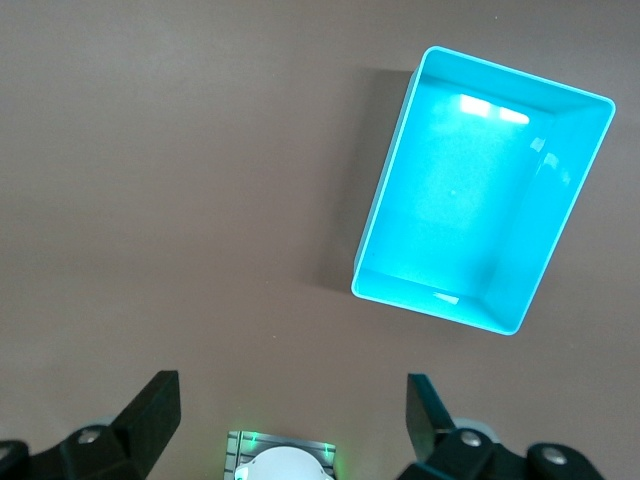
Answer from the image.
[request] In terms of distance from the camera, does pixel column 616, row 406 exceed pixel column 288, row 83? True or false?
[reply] True.
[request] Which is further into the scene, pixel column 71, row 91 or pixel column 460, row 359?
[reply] Pixel column 460, row 359.
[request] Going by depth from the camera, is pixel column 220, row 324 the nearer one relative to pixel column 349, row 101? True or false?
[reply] False.
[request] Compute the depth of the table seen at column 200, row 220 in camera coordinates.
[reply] 595 mm.
